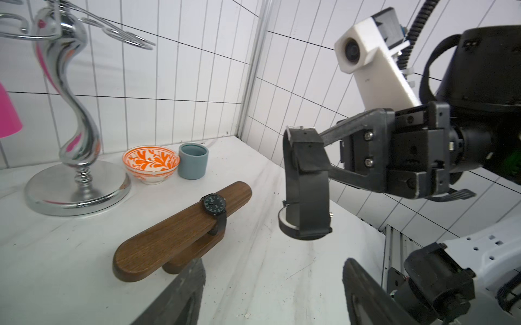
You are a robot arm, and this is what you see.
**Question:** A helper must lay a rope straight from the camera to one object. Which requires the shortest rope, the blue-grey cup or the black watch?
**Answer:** the black watch

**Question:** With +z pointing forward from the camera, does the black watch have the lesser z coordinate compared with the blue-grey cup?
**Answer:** yes

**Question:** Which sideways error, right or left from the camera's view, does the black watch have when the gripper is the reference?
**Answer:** left

